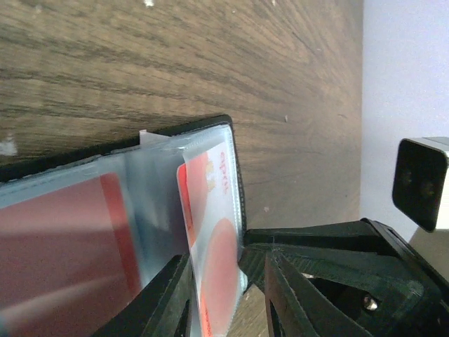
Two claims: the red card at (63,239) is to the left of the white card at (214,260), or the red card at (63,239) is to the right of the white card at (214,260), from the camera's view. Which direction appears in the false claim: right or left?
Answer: right
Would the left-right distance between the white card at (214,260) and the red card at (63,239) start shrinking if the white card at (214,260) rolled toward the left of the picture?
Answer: yes
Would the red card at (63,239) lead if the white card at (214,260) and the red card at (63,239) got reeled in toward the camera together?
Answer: yes
